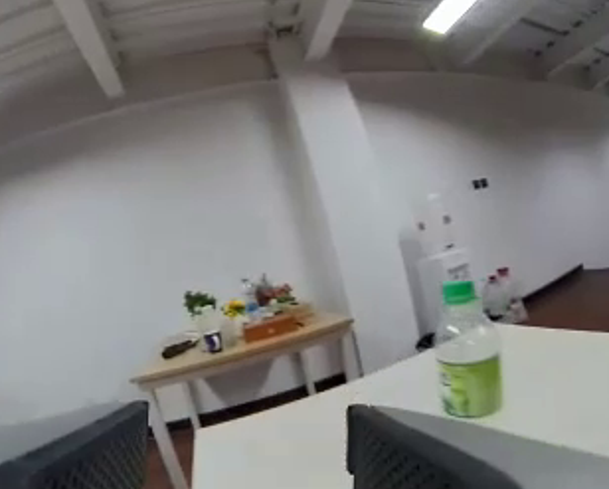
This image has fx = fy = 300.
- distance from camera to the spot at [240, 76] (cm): 237
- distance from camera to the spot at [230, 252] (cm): 225
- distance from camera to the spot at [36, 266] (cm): 175
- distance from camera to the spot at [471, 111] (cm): 324
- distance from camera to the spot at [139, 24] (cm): 173
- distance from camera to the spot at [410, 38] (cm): 298
